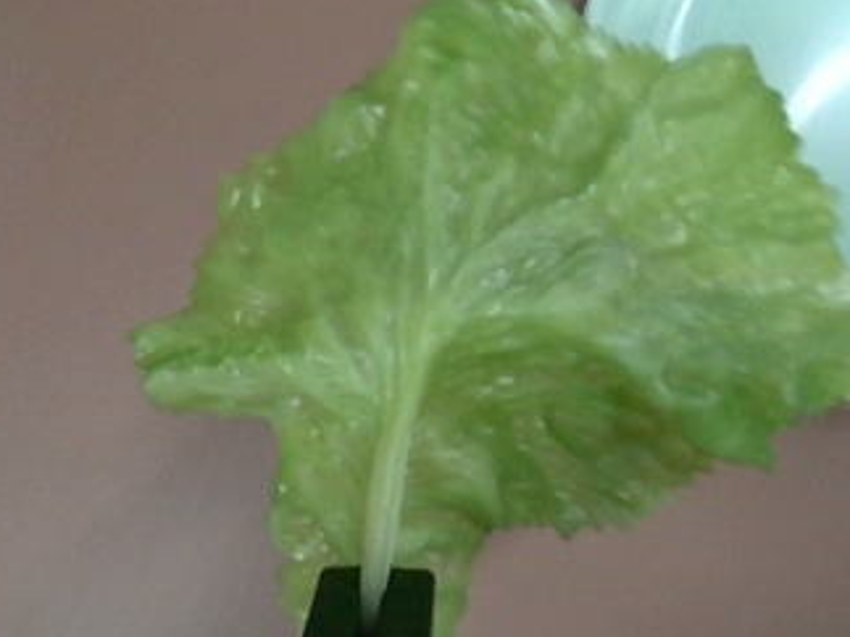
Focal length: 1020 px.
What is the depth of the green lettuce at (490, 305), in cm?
15.8
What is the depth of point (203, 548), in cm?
35.0
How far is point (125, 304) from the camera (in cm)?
35.7
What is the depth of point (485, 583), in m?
0.338
